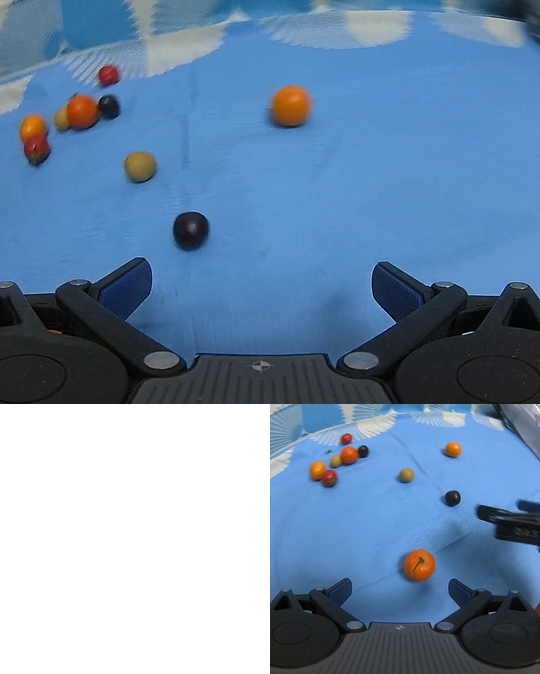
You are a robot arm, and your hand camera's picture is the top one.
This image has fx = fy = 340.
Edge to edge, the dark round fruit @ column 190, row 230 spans 2.4 centimeters.
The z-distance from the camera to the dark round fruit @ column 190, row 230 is 21.2 centimeters.
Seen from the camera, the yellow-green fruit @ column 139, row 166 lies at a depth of 26.1 centimeters.
